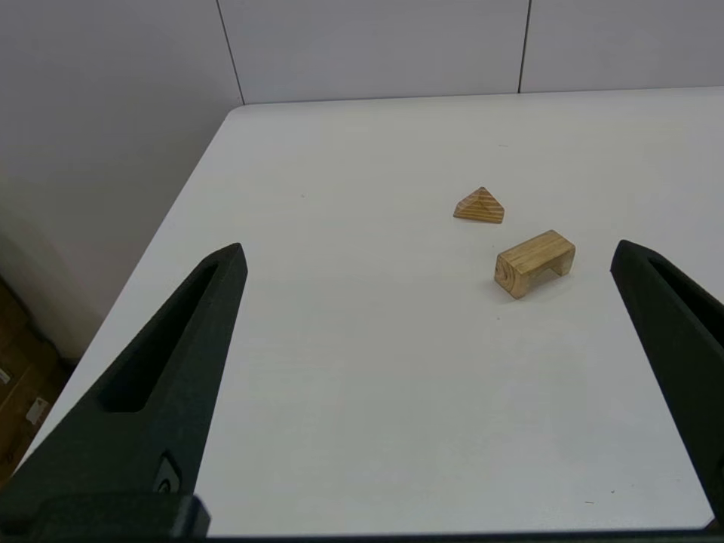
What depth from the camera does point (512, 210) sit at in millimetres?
479

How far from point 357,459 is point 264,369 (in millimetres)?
101

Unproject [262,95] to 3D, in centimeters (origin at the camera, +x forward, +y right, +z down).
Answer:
(71.5, -14.2, -25.3)

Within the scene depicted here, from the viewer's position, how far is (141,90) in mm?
719

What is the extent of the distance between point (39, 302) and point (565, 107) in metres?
1.177

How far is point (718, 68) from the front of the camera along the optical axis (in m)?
0.629

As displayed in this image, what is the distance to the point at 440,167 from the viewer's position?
550 millimetres

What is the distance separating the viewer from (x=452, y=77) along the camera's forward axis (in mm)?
672

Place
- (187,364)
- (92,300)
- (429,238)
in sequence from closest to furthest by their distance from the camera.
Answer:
(187,364) < (429,238) < (92,300)

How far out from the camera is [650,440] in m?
0.289

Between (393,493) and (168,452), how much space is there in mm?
236

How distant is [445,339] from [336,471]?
0.125 metres

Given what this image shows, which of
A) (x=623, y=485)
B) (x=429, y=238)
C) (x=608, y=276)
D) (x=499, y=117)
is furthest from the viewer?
(x=499, y=117)

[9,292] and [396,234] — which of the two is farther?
[9,292]

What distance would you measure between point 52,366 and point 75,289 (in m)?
0.288

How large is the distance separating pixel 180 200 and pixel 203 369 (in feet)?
1.616

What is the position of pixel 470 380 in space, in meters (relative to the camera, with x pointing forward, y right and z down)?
(0.336, 0.077, 0.077)

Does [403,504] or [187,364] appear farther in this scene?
[403,504]

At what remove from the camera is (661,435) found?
0.952 ft

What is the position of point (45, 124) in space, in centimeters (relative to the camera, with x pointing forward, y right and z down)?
(77.0, -47.4, -22.2)

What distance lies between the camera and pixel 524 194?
49.7 centimetres

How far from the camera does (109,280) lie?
1012 mm

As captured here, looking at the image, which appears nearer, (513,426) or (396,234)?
(513,426)
